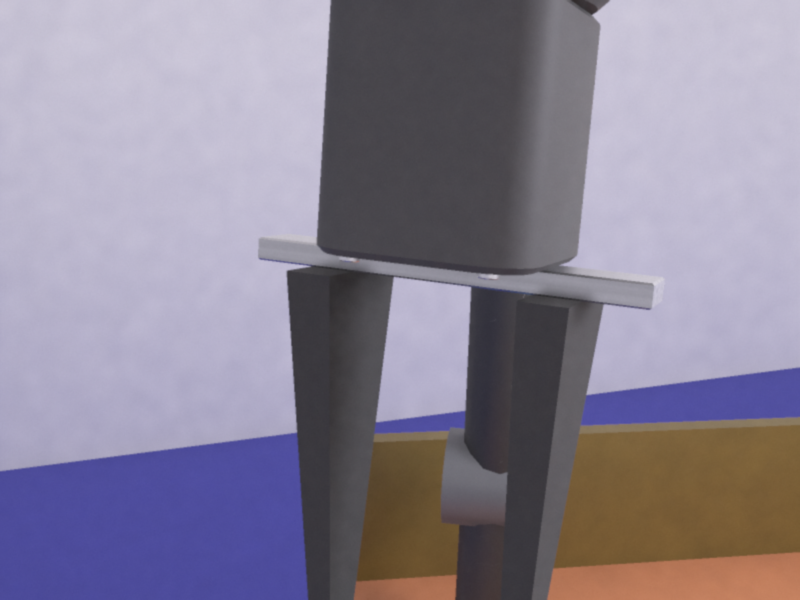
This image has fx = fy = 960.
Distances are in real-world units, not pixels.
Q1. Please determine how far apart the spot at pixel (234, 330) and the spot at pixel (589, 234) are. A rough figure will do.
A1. It's about 136 cm.

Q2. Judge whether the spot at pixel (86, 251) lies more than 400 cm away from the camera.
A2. no

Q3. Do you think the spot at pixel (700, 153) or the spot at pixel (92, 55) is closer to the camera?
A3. The spot at pixel (92, 55), I think.

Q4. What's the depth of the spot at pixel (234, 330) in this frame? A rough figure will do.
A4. Depth: 312 cm.

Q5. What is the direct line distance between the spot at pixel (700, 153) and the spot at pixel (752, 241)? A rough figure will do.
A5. Straight line: 47 cm.

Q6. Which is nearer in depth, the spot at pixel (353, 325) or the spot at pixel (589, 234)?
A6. It looks like the spot at pixel (353, 325) is nearer.

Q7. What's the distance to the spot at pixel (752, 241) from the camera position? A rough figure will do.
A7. 388 cm, roughly.

